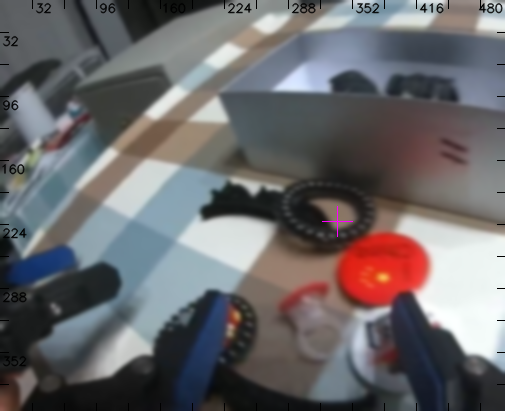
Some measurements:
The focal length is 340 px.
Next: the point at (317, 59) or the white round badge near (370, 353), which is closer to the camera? the white round badge near (370, 353)
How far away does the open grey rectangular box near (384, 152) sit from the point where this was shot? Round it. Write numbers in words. fifteen centimetres
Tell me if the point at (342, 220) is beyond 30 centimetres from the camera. no
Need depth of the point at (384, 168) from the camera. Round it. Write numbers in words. sixteen centimetres
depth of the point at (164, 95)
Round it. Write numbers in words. forty-three centimetres
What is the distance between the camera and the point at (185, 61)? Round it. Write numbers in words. forty-six centimetres
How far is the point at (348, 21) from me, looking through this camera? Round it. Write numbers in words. forty-four centimetres
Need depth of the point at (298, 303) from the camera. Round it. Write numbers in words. fourteen centimetres
